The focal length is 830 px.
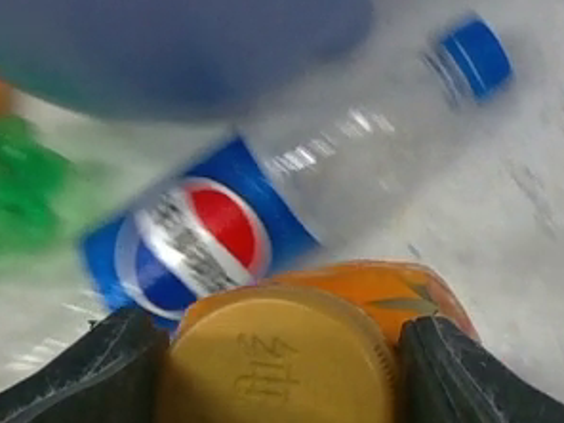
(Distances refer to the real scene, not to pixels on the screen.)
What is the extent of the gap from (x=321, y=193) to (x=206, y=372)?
0.18 m

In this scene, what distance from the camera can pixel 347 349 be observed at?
0.402ft

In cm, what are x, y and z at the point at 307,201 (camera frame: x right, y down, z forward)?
(0.9, -0.4, 29.9)

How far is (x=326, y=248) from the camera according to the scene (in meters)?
0.34

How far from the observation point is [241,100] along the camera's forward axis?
0.33 metres

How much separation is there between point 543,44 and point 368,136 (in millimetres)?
85

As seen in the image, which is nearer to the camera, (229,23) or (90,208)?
(229,23)

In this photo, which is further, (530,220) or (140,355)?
(530,220)

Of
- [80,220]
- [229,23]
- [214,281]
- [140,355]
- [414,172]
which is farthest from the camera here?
[80,220]

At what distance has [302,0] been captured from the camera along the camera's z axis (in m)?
0.29

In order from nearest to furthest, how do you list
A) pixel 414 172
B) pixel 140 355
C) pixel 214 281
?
pixel 140 355 < pixel 214 281 < pixel 414 172

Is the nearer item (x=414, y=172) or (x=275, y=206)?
(x=275, y=206)

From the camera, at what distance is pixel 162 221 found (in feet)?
0.98

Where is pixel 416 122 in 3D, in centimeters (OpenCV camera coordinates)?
(5.1, -3.4, 31.6)

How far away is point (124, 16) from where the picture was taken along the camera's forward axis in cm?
25.1

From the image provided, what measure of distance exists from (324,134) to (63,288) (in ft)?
0.49

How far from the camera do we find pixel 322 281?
0.16m

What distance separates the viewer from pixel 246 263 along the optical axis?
0.981ft

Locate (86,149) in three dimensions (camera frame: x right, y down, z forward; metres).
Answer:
(-0.091, -0.029, 0.391)

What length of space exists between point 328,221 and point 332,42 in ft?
0.24

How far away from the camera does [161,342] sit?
133 mm

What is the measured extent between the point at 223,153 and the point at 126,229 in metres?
0.05

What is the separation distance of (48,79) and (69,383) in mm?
214
